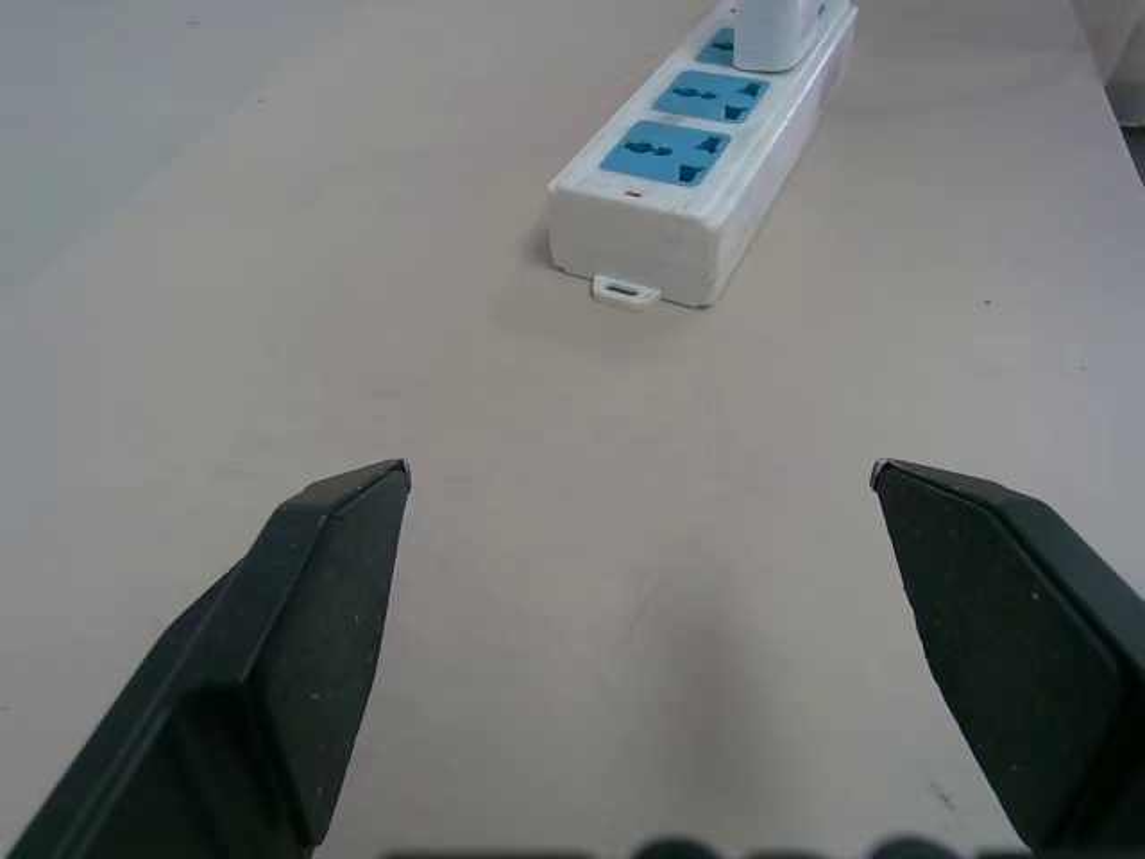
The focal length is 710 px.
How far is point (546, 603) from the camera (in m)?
0.160
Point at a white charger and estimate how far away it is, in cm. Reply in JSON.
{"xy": [780, 29], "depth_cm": 23.2}
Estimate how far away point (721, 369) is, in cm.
20.6
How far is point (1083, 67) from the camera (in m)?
0.304
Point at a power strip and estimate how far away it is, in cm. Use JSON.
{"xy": [700, 158], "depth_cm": 21.4}
